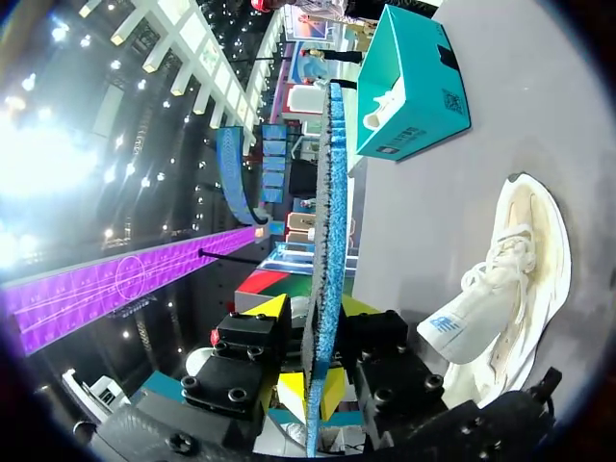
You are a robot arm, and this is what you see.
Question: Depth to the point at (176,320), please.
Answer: 5.22 meters.

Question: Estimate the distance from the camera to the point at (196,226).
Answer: 6.58 meters.

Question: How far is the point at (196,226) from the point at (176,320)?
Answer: 3.52 meters.

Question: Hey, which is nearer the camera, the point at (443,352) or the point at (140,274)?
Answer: The point at (443,352).

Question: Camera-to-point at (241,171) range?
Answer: 7.02 meters.

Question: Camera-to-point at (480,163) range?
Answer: 0.23 meters.

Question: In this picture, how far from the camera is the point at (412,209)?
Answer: 0.49 meters.

